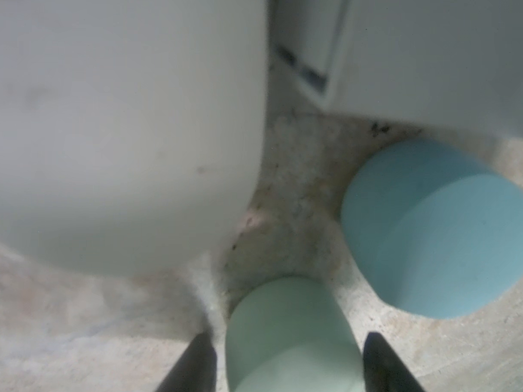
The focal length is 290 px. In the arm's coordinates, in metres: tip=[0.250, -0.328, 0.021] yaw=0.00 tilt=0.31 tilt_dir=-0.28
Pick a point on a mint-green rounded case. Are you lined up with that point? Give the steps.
Mint-green rounded case: at (289, 354)
Where the gripper would land: (287, 343)
Gap right in the picture ≈ -0.003 m
Gap up in the picture ≈ 0.018 m (as if seen from straight overhead; perspective puts the point's pixel below the landing spot)
Picture right, in the arm's axes = (cos(yaw), sin(yaw)) = (cos(0.00), sin(0.00)) = (1.000, 0.000)
Picture up, in the arm's axes = (-sin(yaw), cos(yaw)) = (0.000, 1.000)
Move = gap right * picture right + gap up * picture up = -0.003 * (1.000, 0.000) + 0.018 * (0.000, 1.000) = (-0.003, 0.018) m
Goal = tip + move = (0.250, -0.328) + (-0.003, 0.018) = (0.247, -0.310) m
Length of the move = sqrt((-0.003)^2 + 0.018^2) = 0.018 m
Lined up (within 0.02 m)? 0.018 < 0.02, so yes
